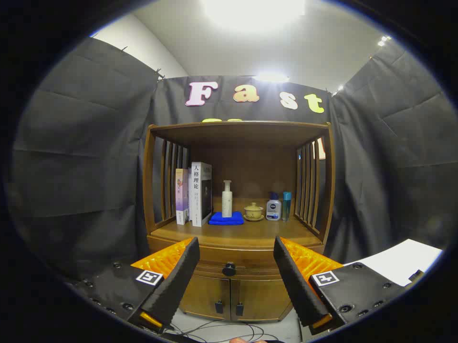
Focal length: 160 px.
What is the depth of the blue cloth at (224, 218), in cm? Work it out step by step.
Actual size ≈ 12.4 cm
Edges: (210, 218), (243, 218)
Size in pixels = 243 - 210 = 33 px
Depth = focal length * actual size / size in pixels = 160 * 12.4 / 33 = 60.1 cm
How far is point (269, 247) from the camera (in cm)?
37.5
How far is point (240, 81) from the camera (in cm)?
110.8
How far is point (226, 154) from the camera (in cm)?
74.2
